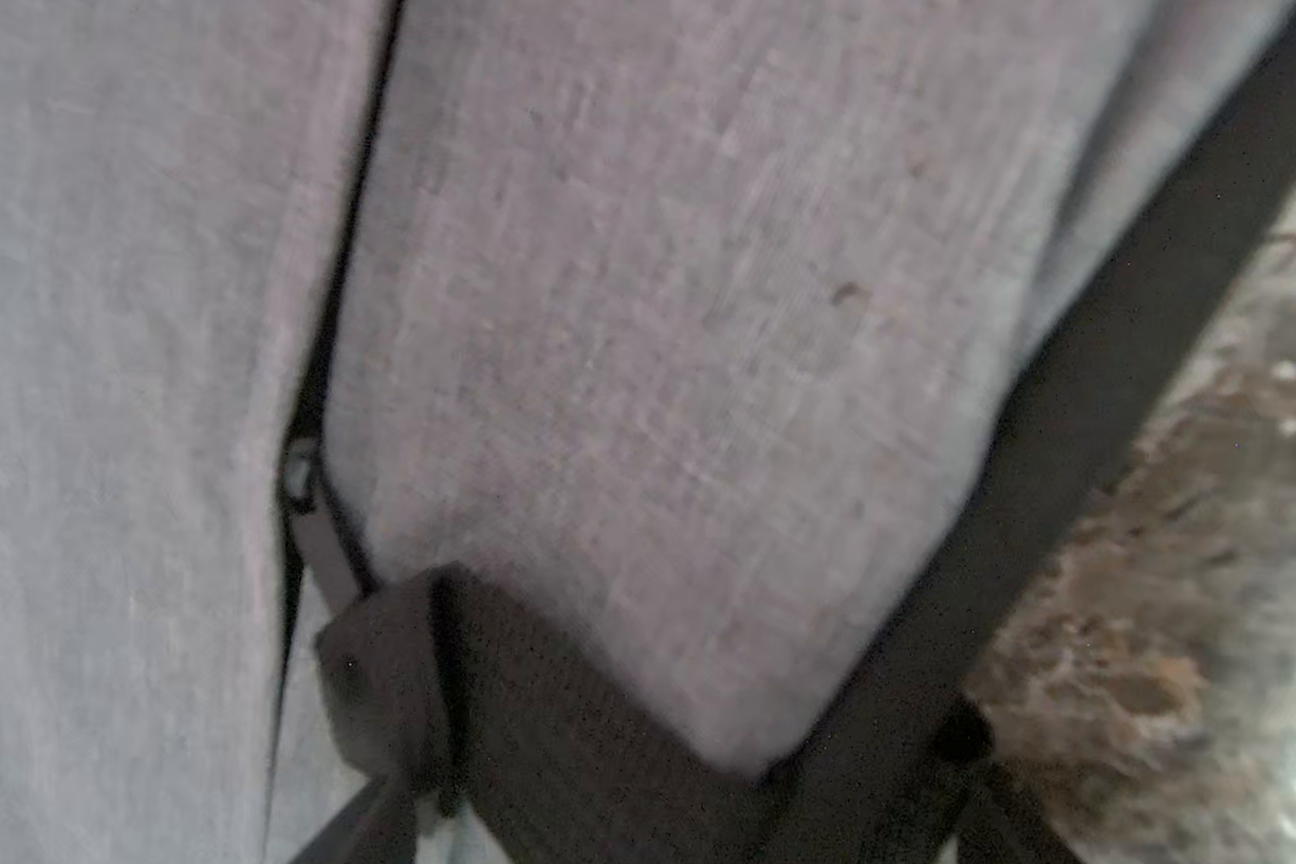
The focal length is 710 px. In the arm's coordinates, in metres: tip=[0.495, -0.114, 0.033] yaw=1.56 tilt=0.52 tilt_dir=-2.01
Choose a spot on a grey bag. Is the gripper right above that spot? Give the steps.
Grey bag: at (680, 217)
Going straight down, the gripper lands at: (681, 810)
Gap right in the picture ≈ 0.000 m
Gap up in the picture ≈ 0.072 m
Picture right, in the arm's axes = (cos(yaw), sin(yaw)) = (cos(1.56), sin(1.56)) = (0.011, 1.000)
Picture up, in the arm's axes = (-sin(yaw), cos(yaw)) = (-1.000, 0.011)
Move = gap right × picture right + gap up × picture up = 0.000 × (0.011, 1.000) + 0.072 × (-1.000, 0.011) = (-0.072, 0.001) m
Target = tip + move = (0.495, -0.114) + (-0.072, 0.001) = (0.423, -0.113) m
Length of the move = √((-0.072)² + 0.001²) = 0.072 m
Lined up (within 0.02 m)? 0.072 ≥ 0.02, so no
